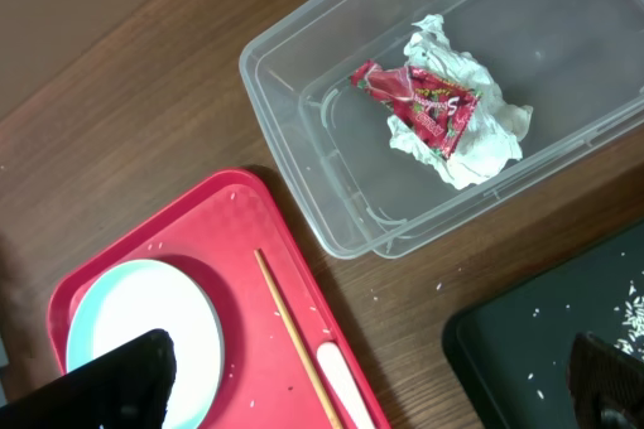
What's the left-right separation from the fingertips to the red wrapper at (431, 102)? Reply in plain English.
I'd say 4.7 centimeters to the right.
How far in front of the tool tip does the red wrapper at (431, 102) sit along the approach axis, ignoring sideways offset? Reply in plain English.
About 25.9 centimeters, forward only.
To center the gripper on the black tray at (506, 345), go left or right? Reply in plain English.
Right, judging by the image.
how far forward must the claw go to be level with the black tray at (506, 345)
Reply in plain English.
About 18.3 centimeters, forward only.
